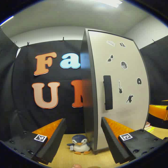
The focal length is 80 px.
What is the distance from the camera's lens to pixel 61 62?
741 millimetres

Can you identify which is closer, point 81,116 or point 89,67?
point 89,67

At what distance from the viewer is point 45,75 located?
0.682 m

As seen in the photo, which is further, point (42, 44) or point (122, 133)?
point (42, 44)

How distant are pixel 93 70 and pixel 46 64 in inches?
24.31

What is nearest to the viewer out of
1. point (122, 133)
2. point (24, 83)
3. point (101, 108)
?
point (122, 133)

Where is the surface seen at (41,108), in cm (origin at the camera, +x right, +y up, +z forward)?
(-43.9, -29.3, 64.7)

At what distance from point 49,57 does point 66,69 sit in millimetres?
269

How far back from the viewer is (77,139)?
0.334 metres

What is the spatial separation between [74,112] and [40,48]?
94.9 centimetres

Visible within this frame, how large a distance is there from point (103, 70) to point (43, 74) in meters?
0.632

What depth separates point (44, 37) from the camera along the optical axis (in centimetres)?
77.5

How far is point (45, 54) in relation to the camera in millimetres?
715

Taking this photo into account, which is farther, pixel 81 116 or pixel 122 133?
pixel 81 116

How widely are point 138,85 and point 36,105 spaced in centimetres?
88.7

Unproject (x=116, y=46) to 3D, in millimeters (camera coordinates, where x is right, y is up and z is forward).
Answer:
(174, 227, 328)

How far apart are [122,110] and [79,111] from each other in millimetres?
473

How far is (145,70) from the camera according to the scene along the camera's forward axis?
35.1cm

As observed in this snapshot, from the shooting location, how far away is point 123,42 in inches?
13.89

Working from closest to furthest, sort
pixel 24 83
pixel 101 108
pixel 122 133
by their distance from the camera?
pixel 122 133 < pixel 101 108 < pixel 24 83

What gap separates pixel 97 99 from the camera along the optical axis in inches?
11.38

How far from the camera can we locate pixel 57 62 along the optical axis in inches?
28.54

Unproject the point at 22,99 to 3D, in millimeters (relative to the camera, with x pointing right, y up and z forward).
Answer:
(-686, -192, 618)
